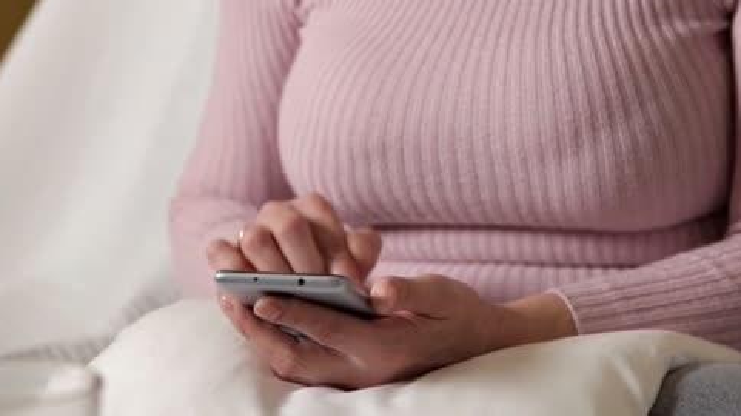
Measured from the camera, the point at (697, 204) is 1.130 m away.
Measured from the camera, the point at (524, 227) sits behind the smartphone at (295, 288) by 0.212 m.
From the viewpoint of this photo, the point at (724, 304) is 1.084 m away.
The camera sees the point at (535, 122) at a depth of 1.103 m.
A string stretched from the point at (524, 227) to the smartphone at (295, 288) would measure 0.244 m.
